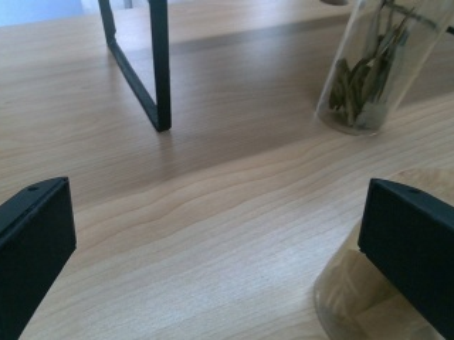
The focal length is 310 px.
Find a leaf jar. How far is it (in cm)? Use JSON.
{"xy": [396, 30], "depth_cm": 22.0}
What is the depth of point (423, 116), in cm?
30.4
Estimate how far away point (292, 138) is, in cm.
27.8
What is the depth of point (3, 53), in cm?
37.8
